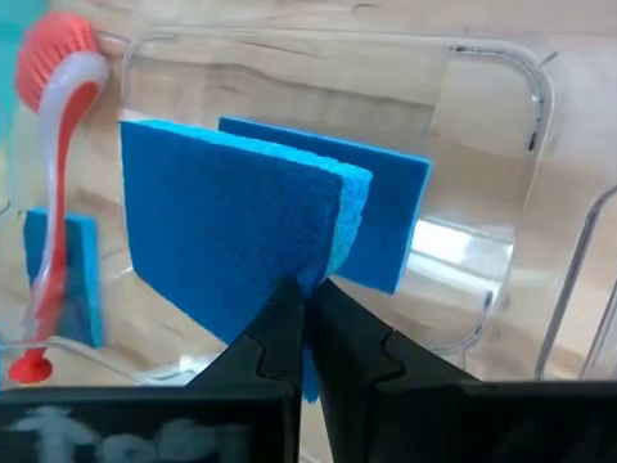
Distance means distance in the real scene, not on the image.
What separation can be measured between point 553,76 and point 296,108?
0.365 feet

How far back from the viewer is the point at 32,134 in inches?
11.47

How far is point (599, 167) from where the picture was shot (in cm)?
17.5

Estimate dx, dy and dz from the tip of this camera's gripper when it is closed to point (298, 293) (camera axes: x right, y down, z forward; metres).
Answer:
(-0.003, -0.004, -0.015)

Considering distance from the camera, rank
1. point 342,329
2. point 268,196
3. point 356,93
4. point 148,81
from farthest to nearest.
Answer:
point 148,81
point 356,93
point 268,196
point 342,329

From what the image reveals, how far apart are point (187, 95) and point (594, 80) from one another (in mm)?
193

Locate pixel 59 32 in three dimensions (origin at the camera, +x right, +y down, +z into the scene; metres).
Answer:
(-0.144, -0.115, 0.227)

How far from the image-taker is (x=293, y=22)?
0.204 m

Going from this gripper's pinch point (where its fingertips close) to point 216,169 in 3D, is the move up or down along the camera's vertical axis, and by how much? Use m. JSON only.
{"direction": "up", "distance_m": 0.036}

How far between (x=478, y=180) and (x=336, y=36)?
9.4 centimetres

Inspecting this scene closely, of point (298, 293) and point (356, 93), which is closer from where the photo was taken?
point (298, 293)

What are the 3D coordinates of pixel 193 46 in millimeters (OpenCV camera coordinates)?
(-64, -103, 227)

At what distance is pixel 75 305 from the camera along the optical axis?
0.296 meters

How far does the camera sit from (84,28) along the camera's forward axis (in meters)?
0.234

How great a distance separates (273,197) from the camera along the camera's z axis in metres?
0.113

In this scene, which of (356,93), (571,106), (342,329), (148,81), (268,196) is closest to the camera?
(342,329)

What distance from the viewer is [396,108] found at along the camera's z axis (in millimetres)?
197

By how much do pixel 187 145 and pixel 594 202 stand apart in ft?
0.533

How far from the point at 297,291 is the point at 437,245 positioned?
126mm

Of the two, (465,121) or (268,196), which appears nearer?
(268,196)

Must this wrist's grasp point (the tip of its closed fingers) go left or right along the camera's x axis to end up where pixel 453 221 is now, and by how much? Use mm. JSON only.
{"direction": "right", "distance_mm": 65}

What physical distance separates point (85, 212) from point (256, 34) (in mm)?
178

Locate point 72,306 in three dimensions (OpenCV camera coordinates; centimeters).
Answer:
(-17.5, 5.6, 29.6)

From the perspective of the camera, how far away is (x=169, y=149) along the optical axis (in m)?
0.135

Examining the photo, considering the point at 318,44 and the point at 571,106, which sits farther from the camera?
the point at 318,44

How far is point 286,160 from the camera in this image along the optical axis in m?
0.109

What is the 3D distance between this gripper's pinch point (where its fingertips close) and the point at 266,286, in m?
0.017
